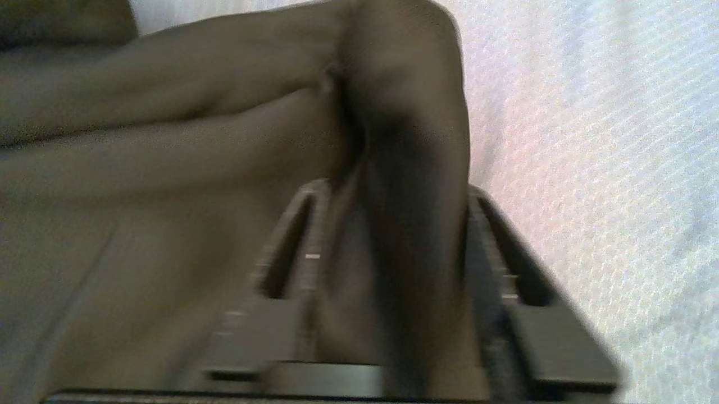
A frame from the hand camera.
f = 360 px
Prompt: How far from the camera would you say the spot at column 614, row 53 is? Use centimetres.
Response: I'd say 24.4 cm.

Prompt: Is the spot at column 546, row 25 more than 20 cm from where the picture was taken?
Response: yes

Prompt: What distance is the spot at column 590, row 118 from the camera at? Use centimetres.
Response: Looks like 23.1 cm.

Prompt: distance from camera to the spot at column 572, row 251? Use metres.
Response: I'd say 0.207 m.

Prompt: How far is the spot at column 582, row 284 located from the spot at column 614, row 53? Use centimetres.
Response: Estimated: 16.1 cm.

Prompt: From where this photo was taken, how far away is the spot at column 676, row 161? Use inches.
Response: 9.1 in from the camera.

